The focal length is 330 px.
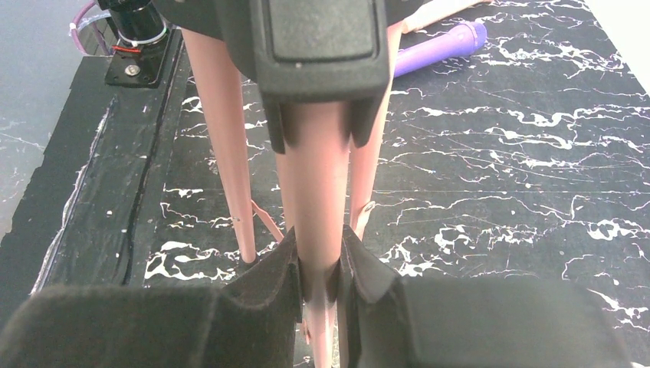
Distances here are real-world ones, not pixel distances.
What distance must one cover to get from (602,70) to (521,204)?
0.329m

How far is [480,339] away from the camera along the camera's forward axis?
0.033 m

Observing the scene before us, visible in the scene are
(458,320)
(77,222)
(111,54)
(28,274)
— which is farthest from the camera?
(111,54)

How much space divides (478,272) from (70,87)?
0.564 metres

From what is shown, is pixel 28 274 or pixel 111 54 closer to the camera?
pixel 28 274

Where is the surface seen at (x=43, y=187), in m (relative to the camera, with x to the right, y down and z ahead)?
(-0.318, 0.000, 0.370)

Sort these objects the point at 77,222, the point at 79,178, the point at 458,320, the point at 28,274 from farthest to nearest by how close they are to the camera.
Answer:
the point at 79,178, the point at 77,222, the point at 28,274, the point at 458,320

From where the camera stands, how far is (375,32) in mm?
61

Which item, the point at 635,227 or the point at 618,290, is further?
the point at 635,227

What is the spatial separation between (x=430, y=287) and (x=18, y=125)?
0.546 metres

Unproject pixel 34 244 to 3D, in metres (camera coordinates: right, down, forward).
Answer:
(-0.300, 0.059, 0.339)

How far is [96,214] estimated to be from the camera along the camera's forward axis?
36.2 centimetres

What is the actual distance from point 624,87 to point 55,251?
803 millimetres

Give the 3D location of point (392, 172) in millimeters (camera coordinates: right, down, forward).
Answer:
(84, -19, 414)

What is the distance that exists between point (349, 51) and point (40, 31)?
2.095 ft

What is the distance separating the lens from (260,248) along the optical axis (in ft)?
1.162

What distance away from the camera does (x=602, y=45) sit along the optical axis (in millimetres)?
568

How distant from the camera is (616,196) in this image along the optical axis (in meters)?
0.420

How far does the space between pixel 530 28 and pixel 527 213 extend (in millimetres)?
375

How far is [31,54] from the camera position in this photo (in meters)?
0.465

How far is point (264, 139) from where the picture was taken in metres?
0.424

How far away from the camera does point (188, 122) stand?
0.429 m

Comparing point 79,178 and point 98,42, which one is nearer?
point 79,178
